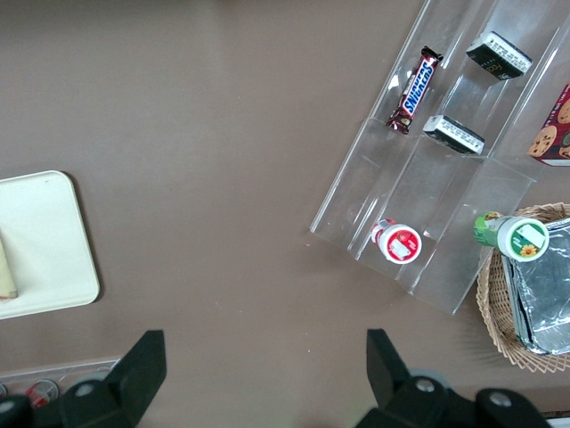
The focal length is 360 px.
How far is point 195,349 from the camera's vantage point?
2.160 feet

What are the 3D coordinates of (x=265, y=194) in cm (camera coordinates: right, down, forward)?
(-4.3, -2.9, 62.2)

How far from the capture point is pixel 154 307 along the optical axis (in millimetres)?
648

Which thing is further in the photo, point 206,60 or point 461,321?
point 461,321

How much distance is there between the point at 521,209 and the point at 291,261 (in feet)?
1.303

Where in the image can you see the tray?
(44,232)

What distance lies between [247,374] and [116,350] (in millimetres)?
246

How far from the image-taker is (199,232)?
2.062 feet

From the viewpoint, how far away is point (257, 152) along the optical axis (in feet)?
2.006

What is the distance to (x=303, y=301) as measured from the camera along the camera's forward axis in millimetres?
650

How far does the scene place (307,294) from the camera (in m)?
0.647

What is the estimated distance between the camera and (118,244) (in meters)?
0.630

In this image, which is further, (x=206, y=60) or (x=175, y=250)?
(x=175, y=250)

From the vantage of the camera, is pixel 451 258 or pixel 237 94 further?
pixel 237 94

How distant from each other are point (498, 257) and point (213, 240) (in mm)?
490

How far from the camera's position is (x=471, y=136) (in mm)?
482

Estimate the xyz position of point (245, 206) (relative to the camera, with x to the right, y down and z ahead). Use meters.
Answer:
(-0.079, -0.009, 0.624)

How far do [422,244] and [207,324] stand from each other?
0.404 meters
